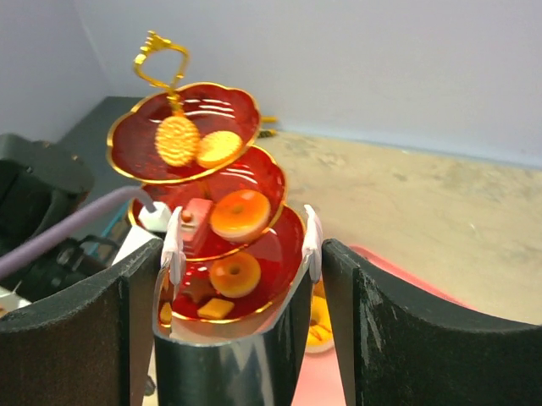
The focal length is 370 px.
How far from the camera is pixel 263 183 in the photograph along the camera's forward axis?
45.8 cm

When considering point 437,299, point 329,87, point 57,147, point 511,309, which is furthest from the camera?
point 329,87

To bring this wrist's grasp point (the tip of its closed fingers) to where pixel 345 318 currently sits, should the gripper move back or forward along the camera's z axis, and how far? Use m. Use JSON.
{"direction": "back", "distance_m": 0.034}

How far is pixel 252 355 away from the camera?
88mm

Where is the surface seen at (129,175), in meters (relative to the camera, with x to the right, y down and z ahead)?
(-0.130, -0.025, 0.328)

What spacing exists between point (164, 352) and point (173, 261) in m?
0.052

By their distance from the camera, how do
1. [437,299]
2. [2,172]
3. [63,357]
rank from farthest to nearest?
1. [2,172]
2. [437,299]
3. [63,357]

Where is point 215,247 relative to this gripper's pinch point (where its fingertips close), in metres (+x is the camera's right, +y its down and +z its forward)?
(-0.050, 0.031, 0.253)

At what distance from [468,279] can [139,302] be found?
47.8cm

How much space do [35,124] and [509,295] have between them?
0.910 meters

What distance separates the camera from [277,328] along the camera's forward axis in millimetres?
95

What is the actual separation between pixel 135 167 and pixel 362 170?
1.364ft

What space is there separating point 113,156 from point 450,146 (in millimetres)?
559

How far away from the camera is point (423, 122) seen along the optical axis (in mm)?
653

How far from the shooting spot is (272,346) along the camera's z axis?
9.2 centimetres

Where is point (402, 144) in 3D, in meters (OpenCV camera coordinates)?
(0.239, -0.107, 0.690)

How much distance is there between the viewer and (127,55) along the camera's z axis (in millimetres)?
846

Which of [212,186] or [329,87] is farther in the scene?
[329,87]

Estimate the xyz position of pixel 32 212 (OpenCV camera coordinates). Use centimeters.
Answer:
(-17.1, 0.7, 25.1)

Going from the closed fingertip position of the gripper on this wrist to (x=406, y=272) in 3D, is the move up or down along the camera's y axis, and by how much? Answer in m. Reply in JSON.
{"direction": "down", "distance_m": 0.075}

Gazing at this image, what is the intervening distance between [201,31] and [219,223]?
486mm

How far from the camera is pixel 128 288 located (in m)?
0.097

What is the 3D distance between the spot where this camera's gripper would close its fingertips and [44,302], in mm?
81

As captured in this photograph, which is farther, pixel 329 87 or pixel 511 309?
pixel 329 87

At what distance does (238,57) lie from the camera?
2.384 ft

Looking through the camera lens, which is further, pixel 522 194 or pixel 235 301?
pixel 522 194

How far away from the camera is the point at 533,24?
50.3 cm
